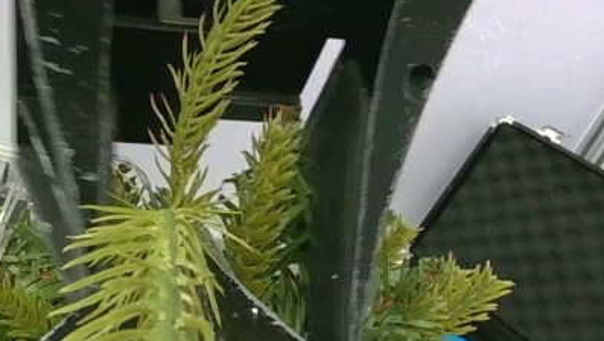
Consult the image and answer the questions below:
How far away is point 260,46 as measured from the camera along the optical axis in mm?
155

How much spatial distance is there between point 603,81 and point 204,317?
88.5 cm

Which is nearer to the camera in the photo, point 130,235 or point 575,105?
point 130,235

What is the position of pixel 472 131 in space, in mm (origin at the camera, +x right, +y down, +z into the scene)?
(210, -49, 884)

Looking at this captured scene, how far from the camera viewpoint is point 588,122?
91.1 centimetres

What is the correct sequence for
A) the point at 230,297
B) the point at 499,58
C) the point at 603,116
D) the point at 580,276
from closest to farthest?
the point at 230,297 → the point at 580,276 → the point at 499,58 → the point at 603,116

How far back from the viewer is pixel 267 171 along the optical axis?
16.3 cm

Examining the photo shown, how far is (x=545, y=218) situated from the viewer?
2.594 ft

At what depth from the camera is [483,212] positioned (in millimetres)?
821

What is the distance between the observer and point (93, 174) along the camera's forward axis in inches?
5.20

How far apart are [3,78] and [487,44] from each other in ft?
1.873

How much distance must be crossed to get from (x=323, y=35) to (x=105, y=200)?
0.063m

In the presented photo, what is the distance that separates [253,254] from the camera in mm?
163

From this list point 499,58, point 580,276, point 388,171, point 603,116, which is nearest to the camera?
point 388,171

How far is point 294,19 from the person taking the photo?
15.2 cm

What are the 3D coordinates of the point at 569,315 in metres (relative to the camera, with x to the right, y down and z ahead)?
(0.282, 0.156, 0.768)

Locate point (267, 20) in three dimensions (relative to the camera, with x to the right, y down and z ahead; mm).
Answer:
(-8, -34, 151)

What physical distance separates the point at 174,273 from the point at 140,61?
5.9 cm

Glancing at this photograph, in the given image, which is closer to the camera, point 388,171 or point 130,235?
point 130,235

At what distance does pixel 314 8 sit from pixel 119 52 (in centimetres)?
4.6

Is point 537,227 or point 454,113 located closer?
point 537,227

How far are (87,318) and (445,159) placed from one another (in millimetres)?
837

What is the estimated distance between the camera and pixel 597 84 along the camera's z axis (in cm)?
88.2
